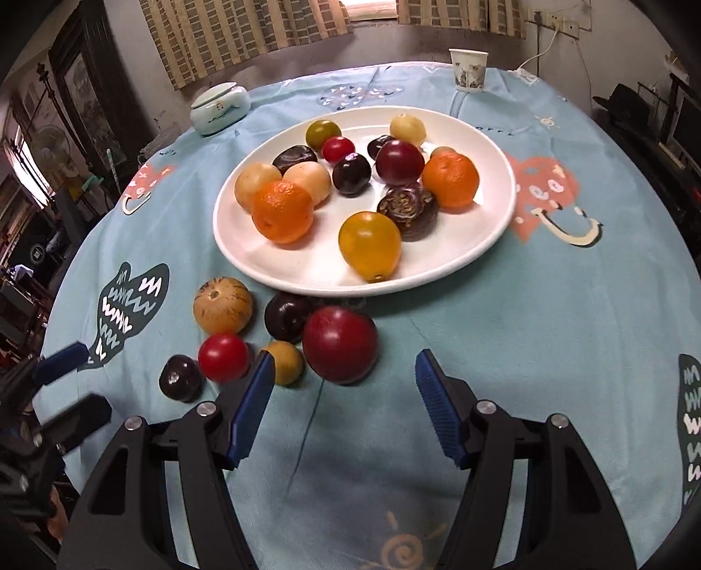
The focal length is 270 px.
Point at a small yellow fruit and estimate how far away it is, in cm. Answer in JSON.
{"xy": [288, 359], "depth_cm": 14.0}
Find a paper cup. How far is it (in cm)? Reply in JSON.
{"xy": [465, 70], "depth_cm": 32.1}
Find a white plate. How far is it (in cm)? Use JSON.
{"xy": [310, 266], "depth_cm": 18.8}
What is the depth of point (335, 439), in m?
0.129
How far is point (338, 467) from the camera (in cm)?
11.9
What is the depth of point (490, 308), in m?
0.153
